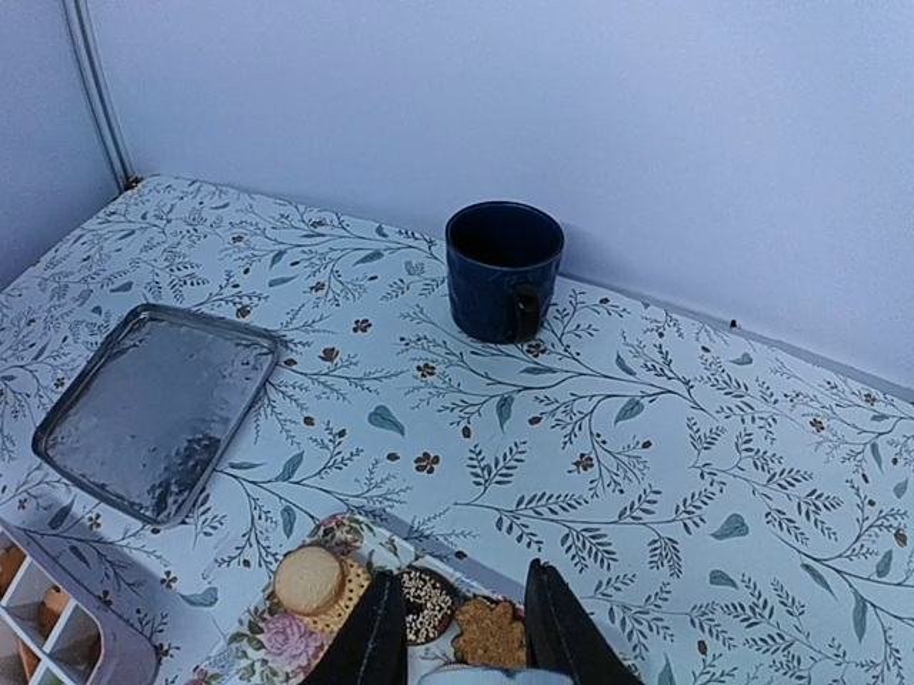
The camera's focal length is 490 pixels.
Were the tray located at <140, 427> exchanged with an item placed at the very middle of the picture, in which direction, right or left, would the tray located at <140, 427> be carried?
right
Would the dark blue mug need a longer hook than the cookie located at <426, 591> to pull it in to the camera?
yes
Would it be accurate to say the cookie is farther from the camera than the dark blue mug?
no
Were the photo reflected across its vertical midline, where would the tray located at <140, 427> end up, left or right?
right
